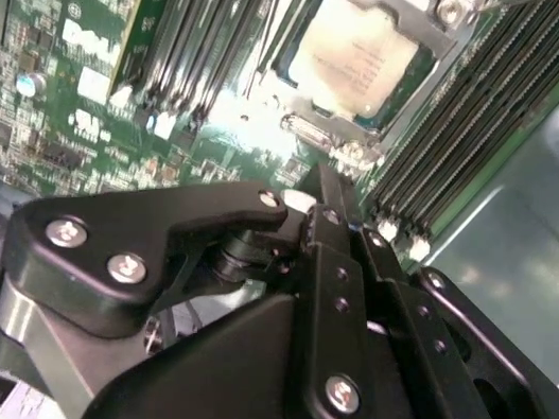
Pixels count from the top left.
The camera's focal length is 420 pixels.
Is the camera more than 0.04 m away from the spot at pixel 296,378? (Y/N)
Y.
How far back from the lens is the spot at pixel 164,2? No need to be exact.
0.17 m.
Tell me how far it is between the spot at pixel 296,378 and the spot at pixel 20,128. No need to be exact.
0.21 m.
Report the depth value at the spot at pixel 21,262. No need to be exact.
0.07 m.
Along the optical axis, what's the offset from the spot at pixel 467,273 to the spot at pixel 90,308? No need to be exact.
-0.13 m.
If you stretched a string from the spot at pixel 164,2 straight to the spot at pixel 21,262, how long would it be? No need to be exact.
0.14 m.
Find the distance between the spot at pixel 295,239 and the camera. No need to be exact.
0.11 m.
